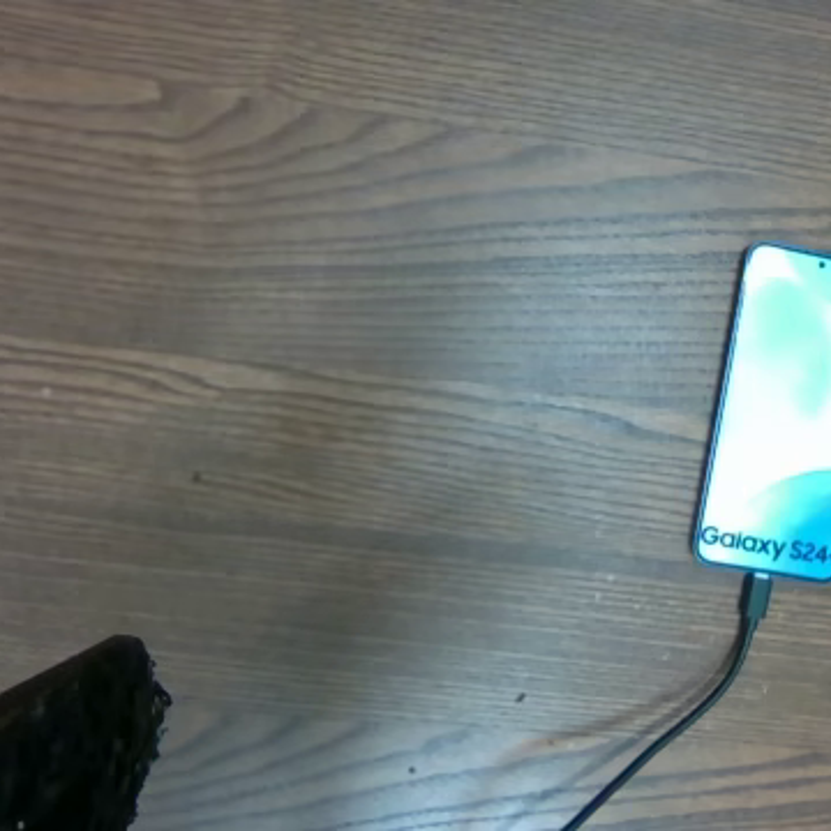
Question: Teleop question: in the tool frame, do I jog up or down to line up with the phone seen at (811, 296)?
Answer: In the gripper frame, the vertical direction toward the phone seen at (811, 296) is down.

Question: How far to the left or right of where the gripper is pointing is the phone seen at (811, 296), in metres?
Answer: In the left-right direction, the phone seen at (811, 296) is displaced from the claw by 0.140 metres to the right.

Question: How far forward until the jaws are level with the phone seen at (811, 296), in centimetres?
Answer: The approach-axis offset between the TCP and the phone seen at (811, 296) is 28.2 centimetres.

